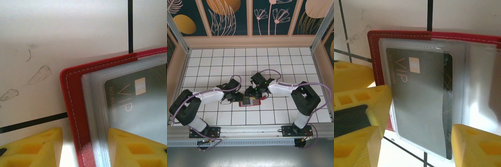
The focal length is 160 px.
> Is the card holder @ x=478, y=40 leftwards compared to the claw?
no
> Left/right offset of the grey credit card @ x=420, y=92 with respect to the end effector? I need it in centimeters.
0.4 cm to the right.
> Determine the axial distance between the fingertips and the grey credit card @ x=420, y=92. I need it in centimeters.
3.3 cm or so.
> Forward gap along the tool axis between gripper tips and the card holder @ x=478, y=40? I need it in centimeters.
Around 2.4 cm forward.
